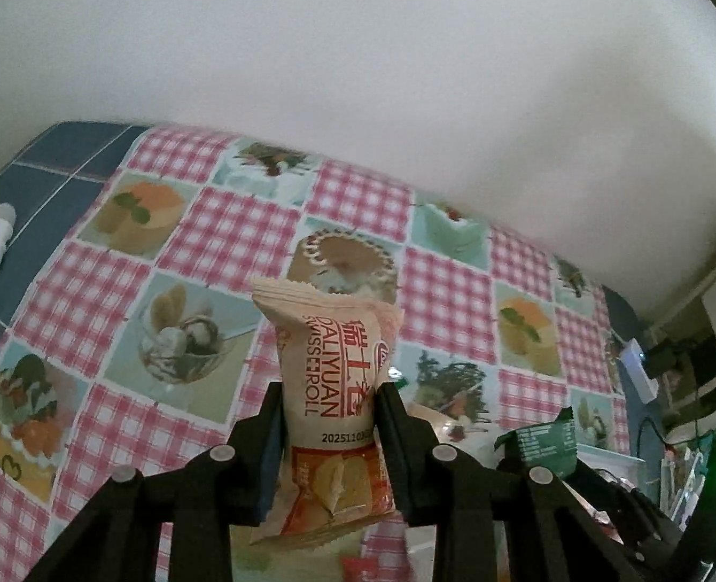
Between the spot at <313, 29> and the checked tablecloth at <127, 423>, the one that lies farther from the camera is the spot at <313, 29>.
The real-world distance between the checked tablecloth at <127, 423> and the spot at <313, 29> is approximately 45.5 centimetres.
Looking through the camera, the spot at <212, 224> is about 32.3 centimetres away.
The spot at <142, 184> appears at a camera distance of 32.0 centimetres.
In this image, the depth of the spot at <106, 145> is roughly 35.4 centimetres.
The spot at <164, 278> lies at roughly 27.2 centimetres from the camera.
